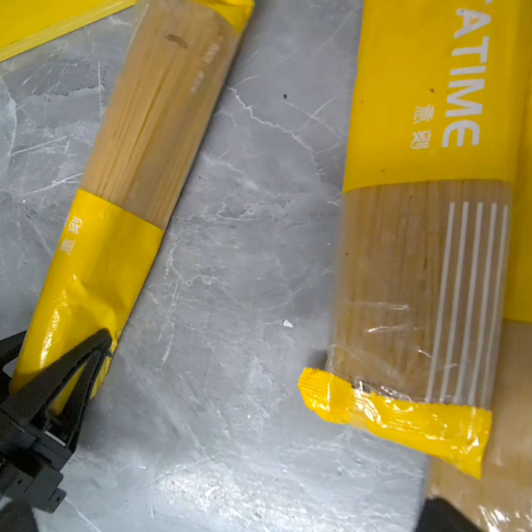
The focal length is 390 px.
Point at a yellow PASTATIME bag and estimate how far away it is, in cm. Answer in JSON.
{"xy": [107, 250], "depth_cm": 26.3}
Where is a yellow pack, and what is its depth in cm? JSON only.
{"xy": [448, 30], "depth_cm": 19.8}
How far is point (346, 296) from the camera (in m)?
0.21
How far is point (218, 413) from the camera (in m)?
0.26
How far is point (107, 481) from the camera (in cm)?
28.6
